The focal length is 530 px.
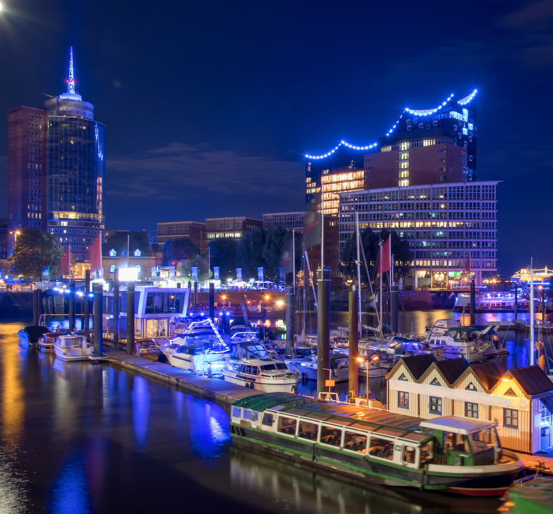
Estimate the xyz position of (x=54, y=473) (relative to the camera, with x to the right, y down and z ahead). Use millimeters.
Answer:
(-8132, 7957, 19268)

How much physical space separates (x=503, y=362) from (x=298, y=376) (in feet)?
73.7

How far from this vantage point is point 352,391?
2359 cm

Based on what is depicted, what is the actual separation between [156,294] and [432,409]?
3261cm

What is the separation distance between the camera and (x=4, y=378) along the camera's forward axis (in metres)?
38.6

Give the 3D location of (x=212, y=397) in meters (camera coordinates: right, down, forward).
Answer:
(-3.59, 7.93, 29.50)

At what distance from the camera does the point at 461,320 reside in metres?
78.1

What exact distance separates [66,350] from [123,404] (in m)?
17.6

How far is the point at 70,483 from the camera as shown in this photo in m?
18.4

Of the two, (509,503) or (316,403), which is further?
(316,403)

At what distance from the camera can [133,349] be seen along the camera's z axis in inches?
1776

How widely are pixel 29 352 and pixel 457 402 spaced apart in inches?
1711

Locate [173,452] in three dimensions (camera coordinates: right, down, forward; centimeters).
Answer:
(-415, 793, 2128)

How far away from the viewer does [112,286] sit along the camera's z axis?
63.6 meters

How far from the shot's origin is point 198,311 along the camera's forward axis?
7248 cm

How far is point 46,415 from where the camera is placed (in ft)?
91.0

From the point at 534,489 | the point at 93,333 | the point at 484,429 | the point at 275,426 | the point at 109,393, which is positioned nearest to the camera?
the point at 534,489

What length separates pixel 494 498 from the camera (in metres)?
16.0

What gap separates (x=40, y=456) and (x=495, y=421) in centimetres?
1760

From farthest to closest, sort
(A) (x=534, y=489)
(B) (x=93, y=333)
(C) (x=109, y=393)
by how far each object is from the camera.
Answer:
(B) (x=93, y=333) → (C) (x=109, y=393) → (A) (x=534, y=489)

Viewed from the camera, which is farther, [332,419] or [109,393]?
[109,393]

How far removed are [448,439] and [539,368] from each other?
5819mm

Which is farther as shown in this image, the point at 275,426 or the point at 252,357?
the point at 252,357
